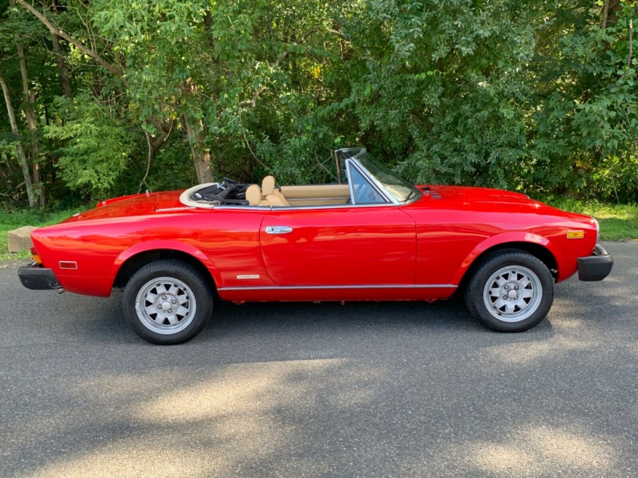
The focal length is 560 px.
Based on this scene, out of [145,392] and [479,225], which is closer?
[145,392]

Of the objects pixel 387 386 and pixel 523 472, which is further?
pixel 387 386

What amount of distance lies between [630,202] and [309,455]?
10.2 meters

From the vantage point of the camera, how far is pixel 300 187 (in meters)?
5.79

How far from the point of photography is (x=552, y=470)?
275 centimetres

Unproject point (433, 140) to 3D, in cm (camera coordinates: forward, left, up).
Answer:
(927, -188, 162)

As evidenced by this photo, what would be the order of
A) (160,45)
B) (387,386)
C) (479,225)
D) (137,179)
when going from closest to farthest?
(387,386), (479,225), (160,45), (137,179)

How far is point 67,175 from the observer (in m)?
11.0

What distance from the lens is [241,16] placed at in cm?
784

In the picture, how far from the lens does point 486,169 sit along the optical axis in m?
9.42

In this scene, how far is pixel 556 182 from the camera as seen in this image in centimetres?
1023

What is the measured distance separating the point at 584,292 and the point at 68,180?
32.6ft

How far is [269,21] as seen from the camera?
9.41 metres

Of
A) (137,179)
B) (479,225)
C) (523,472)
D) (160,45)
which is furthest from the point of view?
(137,179)

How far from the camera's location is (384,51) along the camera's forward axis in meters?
9.28

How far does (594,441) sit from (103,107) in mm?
10097

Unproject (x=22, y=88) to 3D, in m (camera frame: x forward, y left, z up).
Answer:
(13.05, 6.88, 3.48)

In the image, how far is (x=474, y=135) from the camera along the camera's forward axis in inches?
345

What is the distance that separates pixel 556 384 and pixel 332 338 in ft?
5.42

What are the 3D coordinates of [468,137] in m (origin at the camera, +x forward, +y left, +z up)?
(8.81, -2.34, 1.59)

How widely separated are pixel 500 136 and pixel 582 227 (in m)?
4.54

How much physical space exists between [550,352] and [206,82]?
6.90 meters
